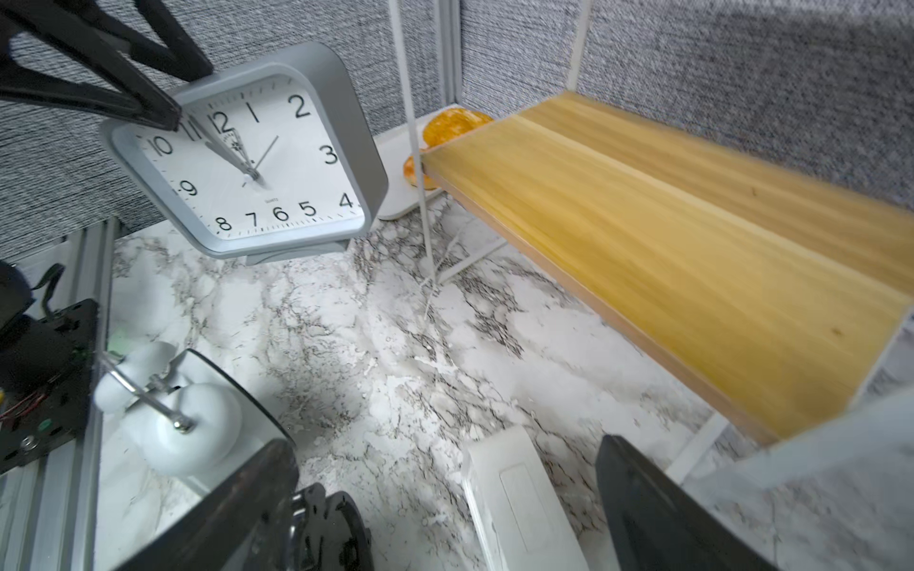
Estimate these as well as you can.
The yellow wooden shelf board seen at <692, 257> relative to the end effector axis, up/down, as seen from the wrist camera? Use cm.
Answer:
Up 1.3cm.
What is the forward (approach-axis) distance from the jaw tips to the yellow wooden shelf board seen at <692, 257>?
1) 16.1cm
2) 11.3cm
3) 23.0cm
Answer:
2)
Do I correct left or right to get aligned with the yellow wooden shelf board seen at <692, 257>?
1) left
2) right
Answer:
2)
